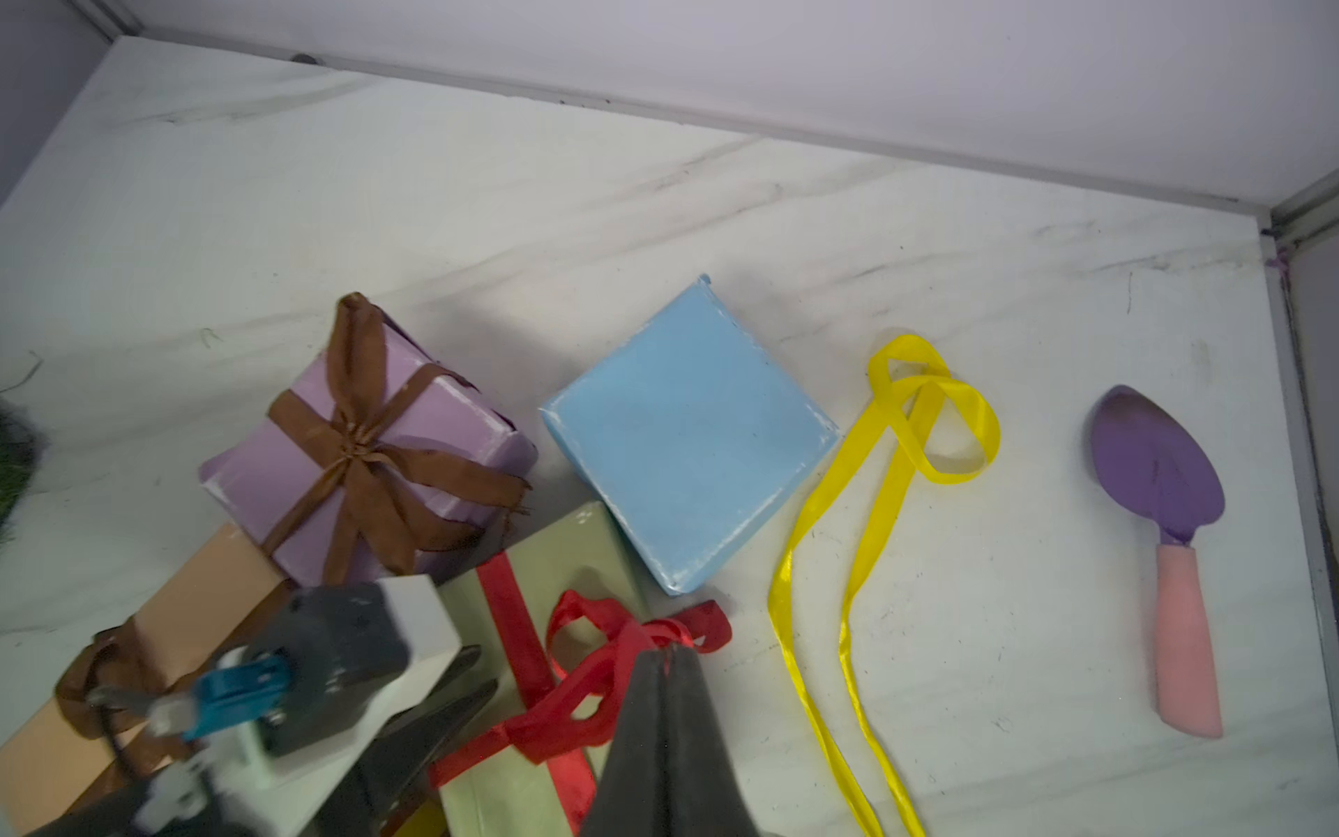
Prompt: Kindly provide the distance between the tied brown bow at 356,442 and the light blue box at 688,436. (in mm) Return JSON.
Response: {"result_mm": 194}

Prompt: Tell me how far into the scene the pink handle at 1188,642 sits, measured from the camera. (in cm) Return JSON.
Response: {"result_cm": 28.5}

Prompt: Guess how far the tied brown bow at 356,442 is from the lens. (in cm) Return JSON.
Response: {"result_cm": 27.4}

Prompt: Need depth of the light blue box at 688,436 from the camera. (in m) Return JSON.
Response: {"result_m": 0.276}

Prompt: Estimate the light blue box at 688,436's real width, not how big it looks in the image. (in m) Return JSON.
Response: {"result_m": 0.129}

